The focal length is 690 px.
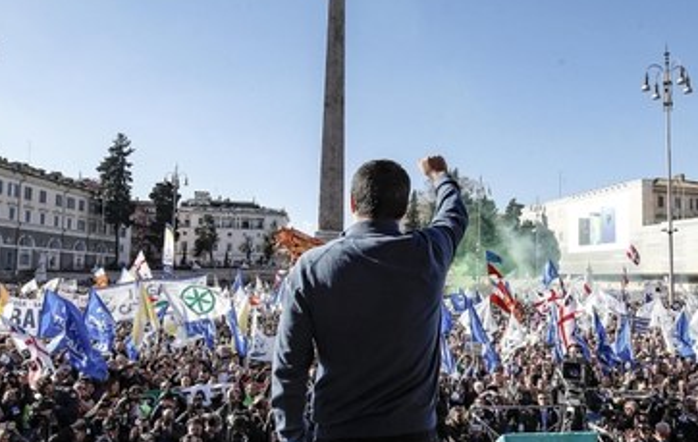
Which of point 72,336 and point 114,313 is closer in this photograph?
point 72,336

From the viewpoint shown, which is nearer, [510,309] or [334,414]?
[334,414]

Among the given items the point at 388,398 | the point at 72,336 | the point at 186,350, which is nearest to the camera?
the point at 388,398

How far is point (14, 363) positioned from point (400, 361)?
739 inches

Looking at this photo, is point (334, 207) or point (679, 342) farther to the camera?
point (334, 207)

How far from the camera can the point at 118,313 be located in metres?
19.1

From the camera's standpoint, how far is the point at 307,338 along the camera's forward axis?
2187 millimetres

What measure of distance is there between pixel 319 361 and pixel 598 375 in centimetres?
1605

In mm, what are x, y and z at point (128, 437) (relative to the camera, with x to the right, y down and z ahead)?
(-3245, 3189, 10098)

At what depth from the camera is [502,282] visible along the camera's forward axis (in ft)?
61.0

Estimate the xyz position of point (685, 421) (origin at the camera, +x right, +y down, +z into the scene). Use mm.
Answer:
(5888, 3508, 11586)

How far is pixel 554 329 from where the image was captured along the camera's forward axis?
16753 mm

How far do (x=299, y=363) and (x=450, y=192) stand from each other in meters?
0.97

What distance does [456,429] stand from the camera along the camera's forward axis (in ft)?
36.0

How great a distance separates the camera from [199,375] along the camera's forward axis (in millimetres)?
15241

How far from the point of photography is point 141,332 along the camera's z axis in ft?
56.0

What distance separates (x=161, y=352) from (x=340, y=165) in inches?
491

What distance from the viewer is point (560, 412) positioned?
444 inches

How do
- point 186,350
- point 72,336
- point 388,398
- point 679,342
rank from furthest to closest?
point 186,350
point 679,342
point 72,336
point 388,398

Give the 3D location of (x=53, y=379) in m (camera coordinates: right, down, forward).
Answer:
(-5.89, 3.17, 13.81)

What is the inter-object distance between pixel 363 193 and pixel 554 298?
15.1 m

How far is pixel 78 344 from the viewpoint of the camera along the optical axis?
13603mm

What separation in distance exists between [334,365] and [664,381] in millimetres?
15205
